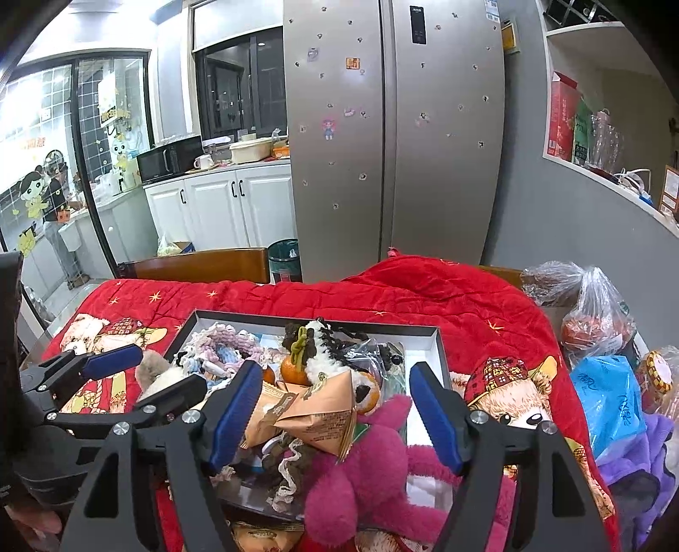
the brown pyramid snack packet at 323,408 depth: 132mm
Euclidean distance the spot at 265,336 to the pink plush at 365,471: 215mm
the pink plush at 365,471 camera distance: 134mm
